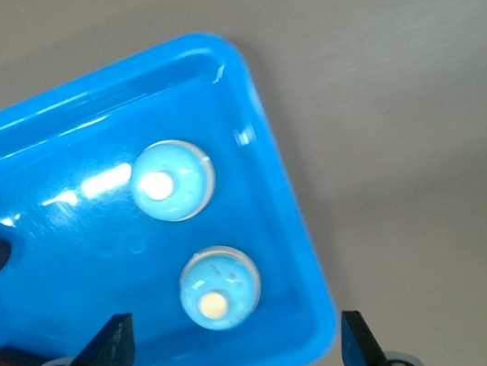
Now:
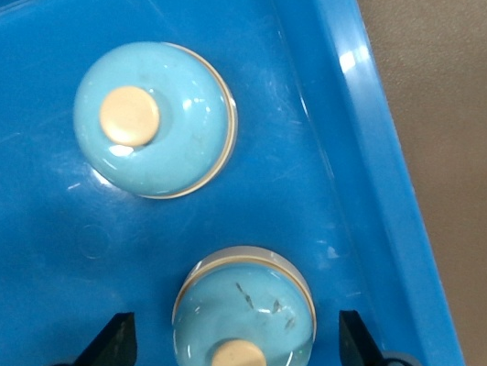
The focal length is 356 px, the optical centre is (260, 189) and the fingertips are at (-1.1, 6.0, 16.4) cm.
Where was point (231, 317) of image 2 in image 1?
[210, 282]
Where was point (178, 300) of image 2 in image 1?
[183, 273]
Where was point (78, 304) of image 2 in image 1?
[128, 278]
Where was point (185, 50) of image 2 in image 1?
[185, 147]
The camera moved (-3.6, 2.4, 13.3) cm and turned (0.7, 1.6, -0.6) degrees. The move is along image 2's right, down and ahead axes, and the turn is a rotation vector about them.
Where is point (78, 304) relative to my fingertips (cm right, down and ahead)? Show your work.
Match in image 1: (128, 278)
Lens distortion: small
Corrected for the turn = (128, 278) rotated by (-0.7, -1.6, 0.6) degrees = (115, 282)
Disparity in x = 115 - 78 = 37 px
Pixels from centre = 115 - 260 = -145 px
Depth = (focal length × move right - pixels from centre × move ahead) / disparity = (356 × (-3.6) - (-145) × 13.3) / 37 = (-1281.6 - (-1928.5)) / 37 = 646.9 / 37 = 17.5 cm
Right of the camera = (x - centre x) × depth / focal length = (78 - 260) × 17.5 / 356 = -8.9 cm
Down from the camera = (y - centre y) × depth / focal length = (304 - 189) × 17.5 / 356 = 5.7 cm
From the fingertips = (right, down, depth) - fingertips = (-8.9, 5.7, 17.5) - (-1.1, 6.0, 16.4) = (-7.8, -0.3, 1.1) cm
Would the fingertips close on that exact spot? no
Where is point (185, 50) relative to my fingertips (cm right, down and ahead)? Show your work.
Match in image 1: (185, 147)
Lens distortion: small
Corrected for the turn = (185, 147) rotated by (-0.7, -1.6, 0.6) degrees = (175, 150)
Disparity in y = 150 - 50 = 100 px
Pixels from centre = 150 - 189 = -39 px
Depth = (focal length × move down - pixels from centre × move ahead) / disparity = (356 × 2.4 - (-39) × 13.3) / 100 = (854.4 - (-518.7)) / 100 = 1373.1 / 100 = 13.7 cm
Right of the camera = (x - centre x) × depth / focal length = (185 - 260) × 13.7 / 356 = -2.9 cm
Down from the camera = (y - centre y) × depth / focal length = (50 - 189) × 13.7 / 356 = -5.3 cm
From the fingertips = (right, down, depth) - fingertips = (-2.9, -5.3, 13.7) - (-1.1, 6.0, 16.4) = (-1.8, -11.3, -2.7) cm
Would the fingertips close on that exact spot? no
